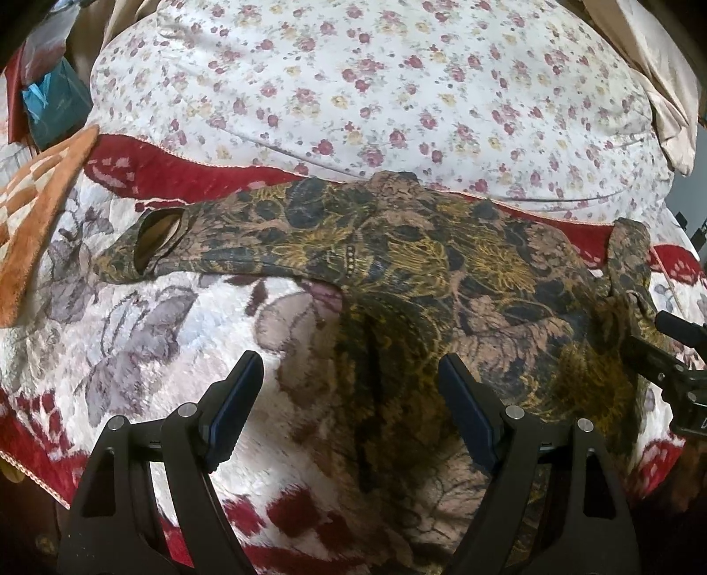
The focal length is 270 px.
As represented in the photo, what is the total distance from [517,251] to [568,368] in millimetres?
167

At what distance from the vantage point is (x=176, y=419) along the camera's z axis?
65mm

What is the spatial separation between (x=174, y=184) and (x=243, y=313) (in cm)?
29.8

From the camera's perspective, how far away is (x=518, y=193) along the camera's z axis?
1.282 feet

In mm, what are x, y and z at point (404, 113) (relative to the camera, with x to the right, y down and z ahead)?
(83, -271, 349)

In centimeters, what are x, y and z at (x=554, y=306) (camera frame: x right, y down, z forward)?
(21.5, 1.7, 22.8)

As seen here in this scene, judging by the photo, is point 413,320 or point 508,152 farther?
point 508,152

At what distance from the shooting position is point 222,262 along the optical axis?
0.685 ft

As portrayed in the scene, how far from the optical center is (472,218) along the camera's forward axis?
12.90 inches

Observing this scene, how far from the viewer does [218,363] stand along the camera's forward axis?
0.558ft

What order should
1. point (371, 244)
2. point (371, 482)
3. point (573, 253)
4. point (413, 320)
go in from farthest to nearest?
1. point (573, 253)
2. point (371, 244)
3. point (413, 320)
4. point (371, 482)

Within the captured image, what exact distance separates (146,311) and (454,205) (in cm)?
39.1

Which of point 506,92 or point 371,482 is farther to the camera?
point 506,92

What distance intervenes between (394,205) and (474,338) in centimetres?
15.1

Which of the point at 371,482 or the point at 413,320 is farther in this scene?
the point at 413,320

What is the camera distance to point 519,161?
0.366 metres

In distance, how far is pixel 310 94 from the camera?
1.121 ft

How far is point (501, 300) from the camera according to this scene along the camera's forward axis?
0.228 m

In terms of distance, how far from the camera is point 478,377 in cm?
16.4

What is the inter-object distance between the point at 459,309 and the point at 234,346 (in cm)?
17.8

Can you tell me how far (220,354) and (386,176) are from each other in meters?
0.296

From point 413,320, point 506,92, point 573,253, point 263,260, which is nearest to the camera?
point 413,320

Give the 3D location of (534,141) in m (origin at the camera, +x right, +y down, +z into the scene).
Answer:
(0.334, -0.268, 0.354)
